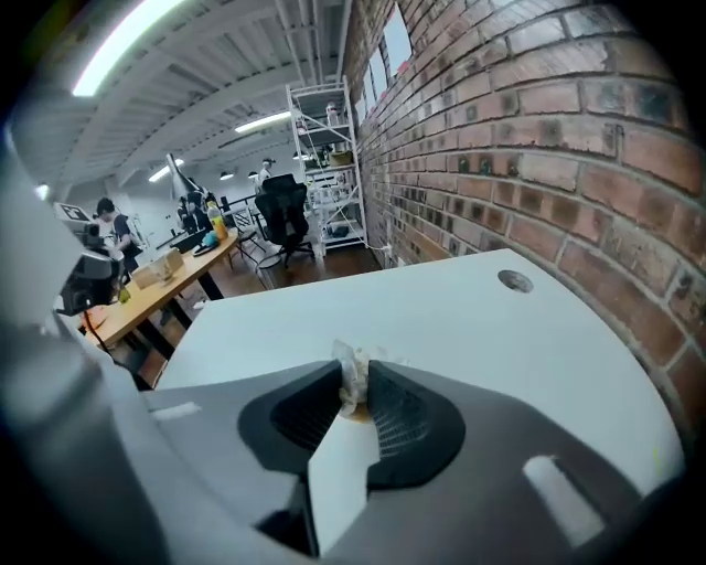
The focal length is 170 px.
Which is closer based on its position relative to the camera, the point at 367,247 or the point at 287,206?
the point at 287,206

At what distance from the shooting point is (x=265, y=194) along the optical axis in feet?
4.36

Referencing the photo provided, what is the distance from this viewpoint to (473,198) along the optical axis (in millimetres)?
341

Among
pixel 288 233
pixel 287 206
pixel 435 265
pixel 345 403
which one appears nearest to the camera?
pixel 345 403

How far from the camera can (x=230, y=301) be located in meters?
0.24

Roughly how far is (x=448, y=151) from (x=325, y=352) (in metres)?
0.57

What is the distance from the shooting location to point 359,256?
2.01m

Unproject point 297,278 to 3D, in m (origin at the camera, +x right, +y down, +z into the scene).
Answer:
(-0.639, -0.029, 1.771)

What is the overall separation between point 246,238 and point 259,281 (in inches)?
39.89

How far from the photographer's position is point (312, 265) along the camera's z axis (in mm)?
1971

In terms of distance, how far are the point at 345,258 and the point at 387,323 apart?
6.126 ft

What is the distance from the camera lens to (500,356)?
0.388ft

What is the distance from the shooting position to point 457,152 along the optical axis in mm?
340

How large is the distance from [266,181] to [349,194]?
962 millimetres

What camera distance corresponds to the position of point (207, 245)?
0.67 m

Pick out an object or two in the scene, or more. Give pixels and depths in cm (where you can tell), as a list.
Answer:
- flat white table [464, 321]: 16.0 cm
- small crumpled white tissue [351, 368]

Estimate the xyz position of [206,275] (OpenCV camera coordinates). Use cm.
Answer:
(-80.7, -3.2, 72.8)

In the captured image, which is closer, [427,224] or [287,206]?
[427,224]
